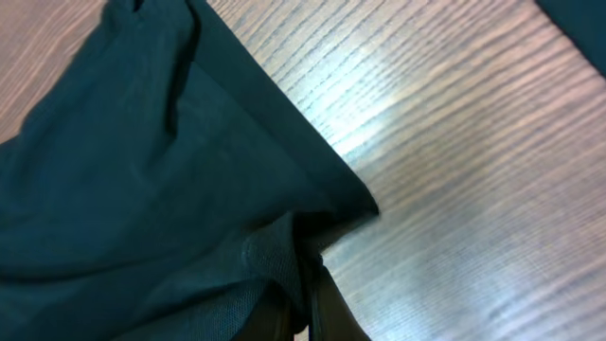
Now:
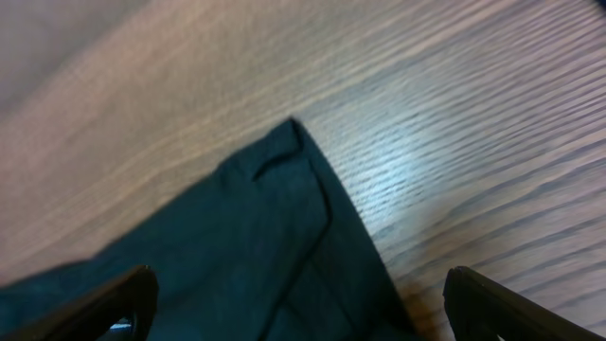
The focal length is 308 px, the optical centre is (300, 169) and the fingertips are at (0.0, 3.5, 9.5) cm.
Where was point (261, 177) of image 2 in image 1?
[141, 8]
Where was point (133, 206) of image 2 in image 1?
[49, 76]
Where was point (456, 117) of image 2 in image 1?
out of view
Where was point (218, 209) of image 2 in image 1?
[115, 47]
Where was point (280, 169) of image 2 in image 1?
out of view
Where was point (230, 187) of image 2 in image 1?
[117, 22]
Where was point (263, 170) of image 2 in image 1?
[140, 1]
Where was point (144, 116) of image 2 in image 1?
out of view
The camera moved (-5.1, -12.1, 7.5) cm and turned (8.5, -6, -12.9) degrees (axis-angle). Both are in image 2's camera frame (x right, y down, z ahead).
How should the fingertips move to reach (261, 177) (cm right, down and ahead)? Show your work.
In image 1: (141, 8)
Lens distortion: small
Corrected for the turn = (141, 8) rotated by (-8.5, 6, 12.9) degrees = (219, 43)
Parallax in y = 43 - 177 = -134 px
Pixels from centre = 43 - 169 = -126 px
Depth = (focal length * move down - pixels from centre * move ahead) / parallax = (308 * (-12.1) - (-126) * 7.5) / (-134) = (-3726.8 - (-945)) / (-134) = -2781.8 / (-134) = 20.8 cm
Right of the camera = (x - centre x) * depth / focal length = (261 - 300) * 20.8 / 308 = -2.6 cm
Down from the camera = (y - centre y) * depth / focal length = (177 - 169) * 20.8 / 308 = 0.5 cm
From the fingertips = (right, down, depth) - fingertips = (-2.6, 0.5, 20.8) - (0.0, 3.5, 9.5) = (-2.6, -3.0, 11.3) cm
If I closed now, would that point be between the fingertips? no
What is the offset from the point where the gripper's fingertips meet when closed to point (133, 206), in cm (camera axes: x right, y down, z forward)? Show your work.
In image 1: (49, 76)
Lens distortion: small
Corrected for the turn = (49, 76) rotated by (-8.5, 6, 12.9) degrees = (126, 85)
Parallax in y = 85 - 206 = -121 px
Pixels from centre = 85 - 169 = -84 px
Depth = (focal length * move down - pixels from centre * move ahead) / parallax = (308 * (-12.1) - (-84) * 7.5) / (-121) = (-3726.8 - (-630)) / (-121) = -3096.8 / (-121) = 25.6 cm
Right of the camera = (x - centre x) * depth / focal length = (133 - 300) * 25.6 / 308 = -13.9 cm
Down from the camera = (y - centre y) * depth / focal length = (206 - 169) * 25.6 / 308 = 3.1 cm
From the fingertips = (right, down, depth) - fingertips = (-13.9, 3.1, 25.6) - (0.0, 3.5, 9.5) = (-13.9, -0.4, 16.1) cm
If I closed now, would that point be between the fingertips? no
